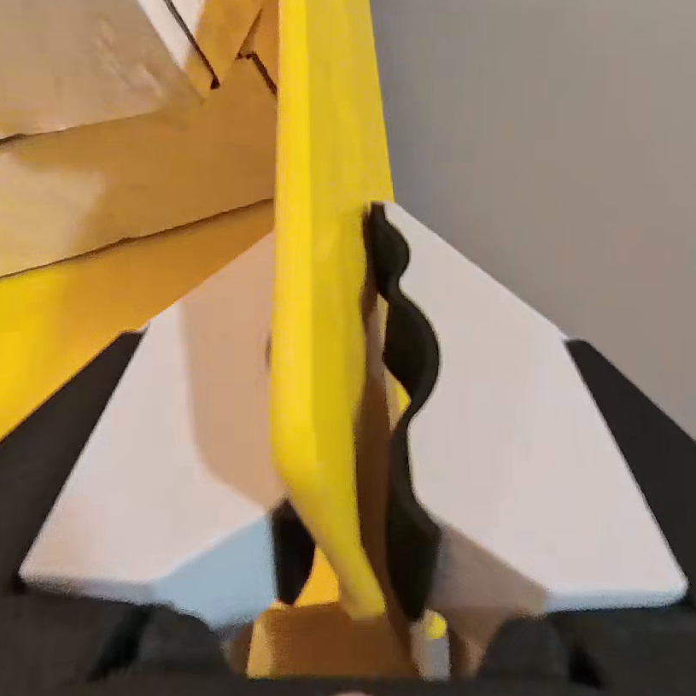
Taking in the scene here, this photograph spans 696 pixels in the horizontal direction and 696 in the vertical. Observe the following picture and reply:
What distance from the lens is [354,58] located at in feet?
0.530

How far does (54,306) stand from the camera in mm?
245

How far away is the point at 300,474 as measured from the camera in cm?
7.5

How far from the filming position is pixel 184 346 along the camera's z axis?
0.093m

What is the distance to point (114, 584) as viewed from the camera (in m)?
0.068

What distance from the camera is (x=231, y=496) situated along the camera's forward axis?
75mm

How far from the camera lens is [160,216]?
234 mm

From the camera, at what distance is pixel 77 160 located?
0.215 metres
